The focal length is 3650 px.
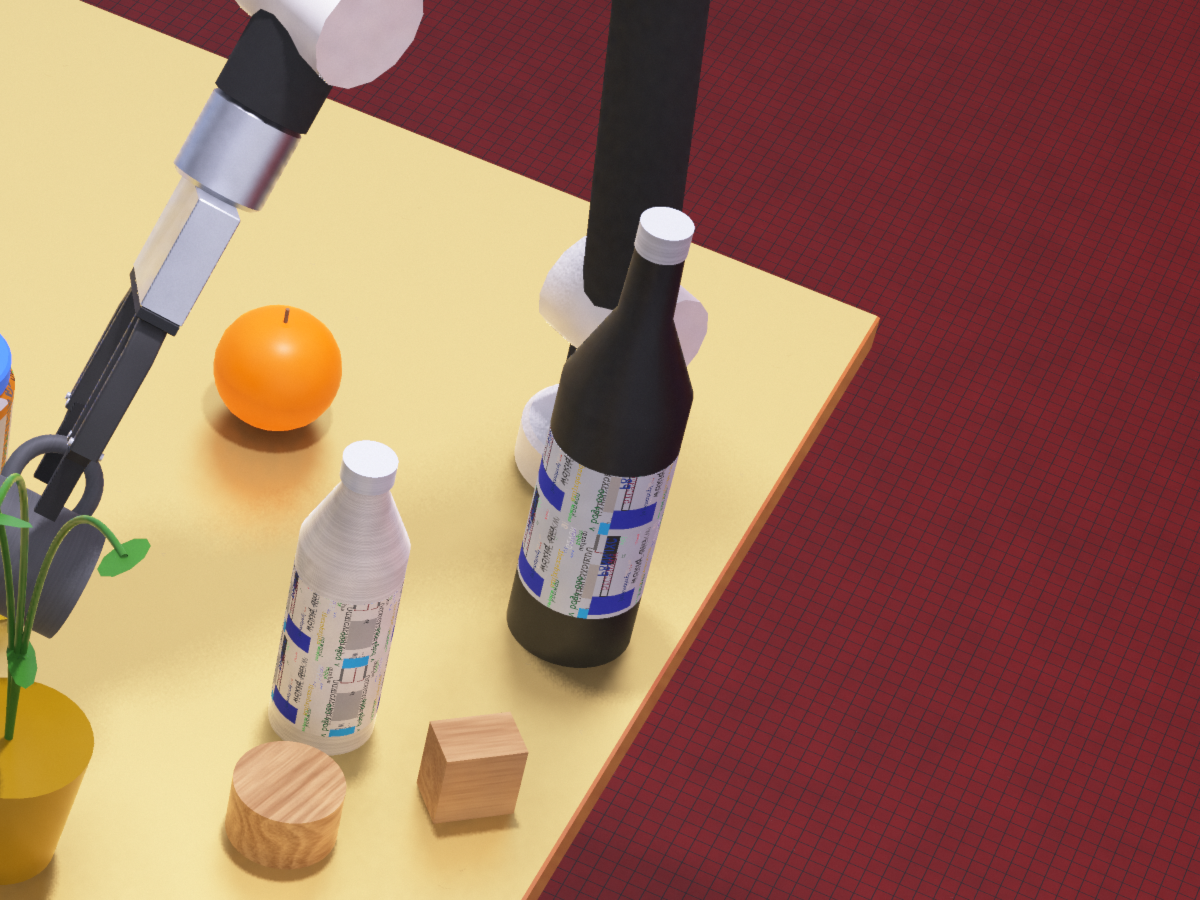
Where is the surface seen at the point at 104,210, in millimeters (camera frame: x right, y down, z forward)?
(-326, -158, 2400)

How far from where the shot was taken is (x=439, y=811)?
2025 mm

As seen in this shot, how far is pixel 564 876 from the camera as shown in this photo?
3131mm

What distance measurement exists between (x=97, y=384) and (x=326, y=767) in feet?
0.84

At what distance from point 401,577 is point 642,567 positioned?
0.600 feet

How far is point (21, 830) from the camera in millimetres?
1902

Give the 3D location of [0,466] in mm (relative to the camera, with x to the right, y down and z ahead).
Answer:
(-348, 10, 2117)

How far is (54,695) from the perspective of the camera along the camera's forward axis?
193.9 cm

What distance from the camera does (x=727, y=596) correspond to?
3447mm

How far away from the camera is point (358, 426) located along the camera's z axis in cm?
228.0

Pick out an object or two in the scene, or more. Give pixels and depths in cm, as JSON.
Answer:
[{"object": "block", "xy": [472, 767], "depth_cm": 201.0}, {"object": "mug", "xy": [69, 554], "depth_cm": 192.6}]

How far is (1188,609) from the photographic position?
355.8cm

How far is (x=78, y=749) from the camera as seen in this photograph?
1.91 m

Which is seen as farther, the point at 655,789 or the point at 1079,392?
the point at 1079,392

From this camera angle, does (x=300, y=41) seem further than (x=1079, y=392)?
No

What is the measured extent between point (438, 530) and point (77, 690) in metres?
0.27

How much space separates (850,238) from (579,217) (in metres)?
1.47

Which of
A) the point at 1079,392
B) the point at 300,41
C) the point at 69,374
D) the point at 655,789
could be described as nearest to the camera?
the point at 300,41
